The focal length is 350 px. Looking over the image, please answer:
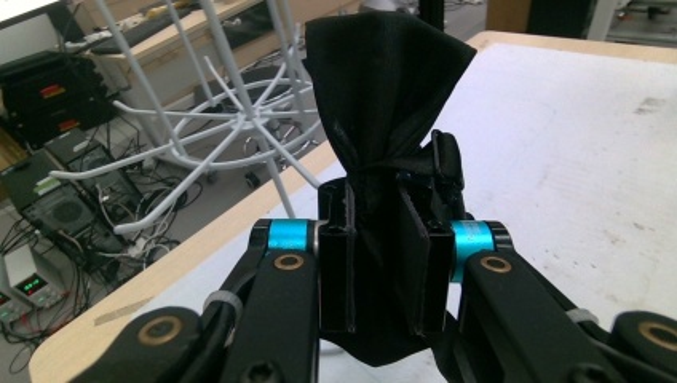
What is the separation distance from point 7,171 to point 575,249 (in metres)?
1.765

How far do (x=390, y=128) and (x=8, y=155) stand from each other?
2.361 metres

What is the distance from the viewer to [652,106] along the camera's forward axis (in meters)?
0.473

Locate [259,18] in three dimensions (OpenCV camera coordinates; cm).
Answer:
(-61.3, -133.4, 265.9)

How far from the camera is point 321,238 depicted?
0.266ft

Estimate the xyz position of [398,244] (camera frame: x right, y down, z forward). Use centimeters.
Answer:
(1.5, 1.3, 8.6)

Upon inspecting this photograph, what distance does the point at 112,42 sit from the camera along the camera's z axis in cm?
123.6

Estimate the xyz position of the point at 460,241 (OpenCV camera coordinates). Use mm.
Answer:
(28, 12, 79)

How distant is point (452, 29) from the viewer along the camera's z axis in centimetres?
251.7

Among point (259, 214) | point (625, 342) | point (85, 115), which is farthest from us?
point (85, 115)

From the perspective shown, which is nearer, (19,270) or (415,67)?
(415,67)

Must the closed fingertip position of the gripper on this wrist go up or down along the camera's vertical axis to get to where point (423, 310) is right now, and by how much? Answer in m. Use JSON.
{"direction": "down", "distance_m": 0.020}

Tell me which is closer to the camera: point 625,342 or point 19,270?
point 625,342

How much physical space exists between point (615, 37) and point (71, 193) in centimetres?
268.7

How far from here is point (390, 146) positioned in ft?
0.275

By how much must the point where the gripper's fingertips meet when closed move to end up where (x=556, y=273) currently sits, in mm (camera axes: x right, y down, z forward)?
(192, 69, 206)

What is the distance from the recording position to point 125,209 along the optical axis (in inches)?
58.26

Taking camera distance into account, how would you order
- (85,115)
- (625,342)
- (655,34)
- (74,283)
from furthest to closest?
(85,115)
(655,34)
(74,283)
(625,342)

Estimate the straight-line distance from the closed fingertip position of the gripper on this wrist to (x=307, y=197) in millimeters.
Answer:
350

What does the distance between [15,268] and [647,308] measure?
1.676 metres

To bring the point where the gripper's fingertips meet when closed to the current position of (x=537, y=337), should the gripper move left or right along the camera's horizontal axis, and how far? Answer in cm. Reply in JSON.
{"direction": "right", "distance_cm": 2.0}

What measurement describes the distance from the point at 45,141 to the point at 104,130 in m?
0.341

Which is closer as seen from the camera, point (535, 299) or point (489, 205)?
point (535, 299)

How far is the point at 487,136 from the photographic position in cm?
48.8

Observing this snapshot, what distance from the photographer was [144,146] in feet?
6.460

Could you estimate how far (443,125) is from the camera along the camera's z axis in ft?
1.728

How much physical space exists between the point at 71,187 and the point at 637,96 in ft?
4.977
